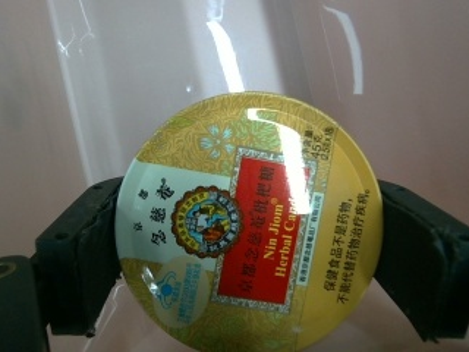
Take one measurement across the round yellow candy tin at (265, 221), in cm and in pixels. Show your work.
Real size ≈ 6.7 cm
Edge pixels: (116, 221), (381, 221)
Size in the image = 381 - 116 = 265 px
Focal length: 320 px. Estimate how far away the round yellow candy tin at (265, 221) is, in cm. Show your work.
Depth = focal length · real size / size in the image = 320 · 6.7 / 265 = 8.1 cm
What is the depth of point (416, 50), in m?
0.205
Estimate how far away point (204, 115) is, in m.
0.078
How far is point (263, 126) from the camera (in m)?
0.078
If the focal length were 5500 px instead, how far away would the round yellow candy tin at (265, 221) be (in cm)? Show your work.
Depth = focal length · real size / size in the image = 5500 · 6.7 / 265 = 139.1 cm
